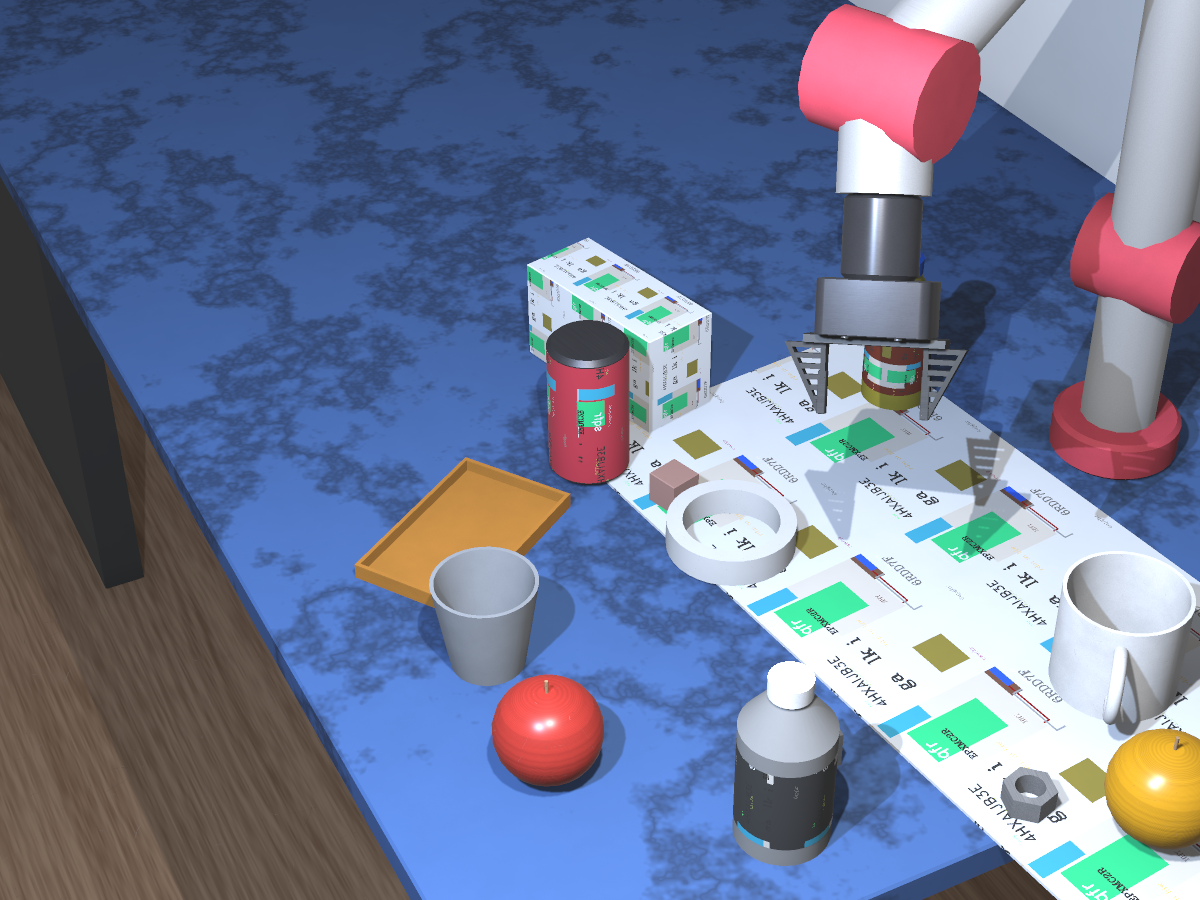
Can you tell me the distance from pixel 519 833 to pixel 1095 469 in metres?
0.595

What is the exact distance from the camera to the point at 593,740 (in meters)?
1.375

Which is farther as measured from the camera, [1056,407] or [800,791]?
[1056,407]

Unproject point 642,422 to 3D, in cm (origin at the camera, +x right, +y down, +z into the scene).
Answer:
(3.6, -2.3, 172.5)

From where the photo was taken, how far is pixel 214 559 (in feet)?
8.705

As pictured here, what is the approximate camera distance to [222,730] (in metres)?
2.403

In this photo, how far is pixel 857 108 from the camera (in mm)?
1275

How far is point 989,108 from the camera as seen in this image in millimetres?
2191

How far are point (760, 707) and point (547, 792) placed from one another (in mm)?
183

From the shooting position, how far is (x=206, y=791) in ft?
7.629

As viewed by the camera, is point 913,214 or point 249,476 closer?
point 913,214

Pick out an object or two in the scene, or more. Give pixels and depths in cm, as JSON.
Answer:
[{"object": "mug", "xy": [1115, 659], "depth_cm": 139.4}, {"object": "cup", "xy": [485, 592], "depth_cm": 150.6}]

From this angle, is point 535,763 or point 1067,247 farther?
point 1067,247

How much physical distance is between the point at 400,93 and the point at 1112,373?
3.021ft

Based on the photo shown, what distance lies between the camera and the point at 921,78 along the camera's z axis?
1.247m

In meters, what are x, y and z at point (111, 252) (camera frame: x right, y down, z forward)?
(-0.468, -0.189, 1.969)

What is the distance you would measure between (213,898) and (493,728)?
0.930 meters

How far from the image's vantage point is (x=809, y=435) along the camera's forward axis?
1.720 meters
